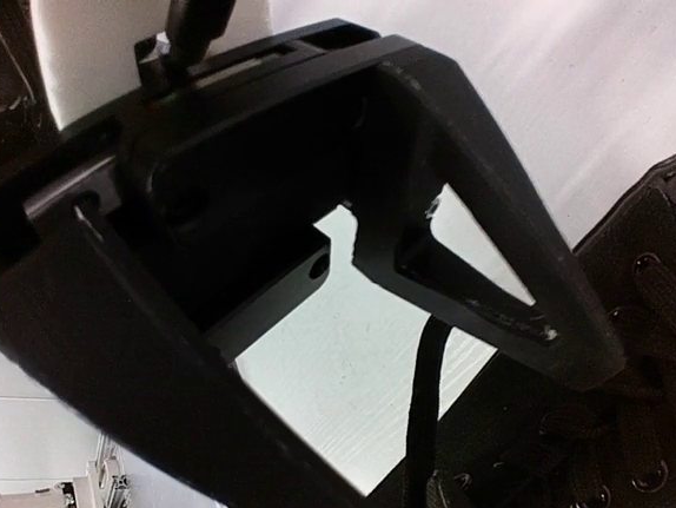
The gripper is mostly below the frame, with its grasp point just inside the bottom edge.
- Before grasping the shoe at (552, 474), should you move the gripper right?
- yes
